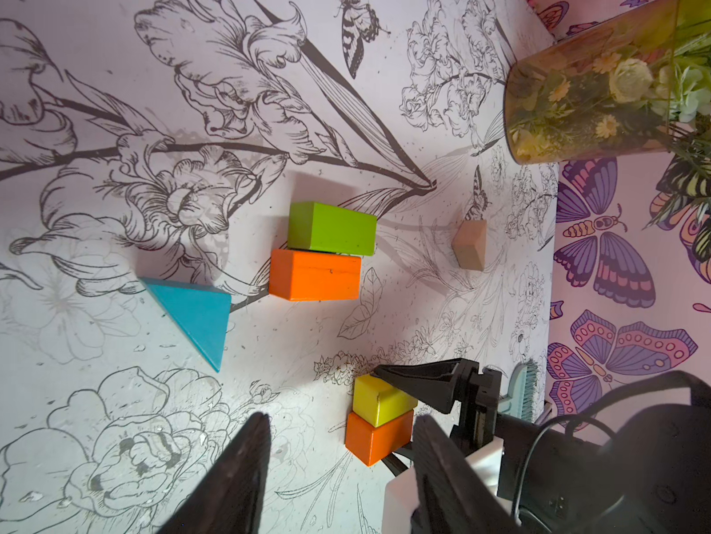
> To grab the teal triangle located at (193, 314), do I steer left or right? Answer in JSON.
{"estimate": "left"}
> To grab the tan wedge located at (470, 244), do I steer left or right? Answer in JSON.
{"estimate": "right"}
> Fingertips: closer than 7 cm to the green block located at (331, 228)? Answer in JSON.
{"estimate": false}
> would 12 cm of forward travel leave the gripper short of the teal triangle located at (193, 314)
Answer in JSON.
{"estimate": false}
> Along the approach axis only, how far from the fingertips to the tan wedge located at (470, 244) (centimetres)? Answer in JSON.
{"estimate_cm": 25.8}
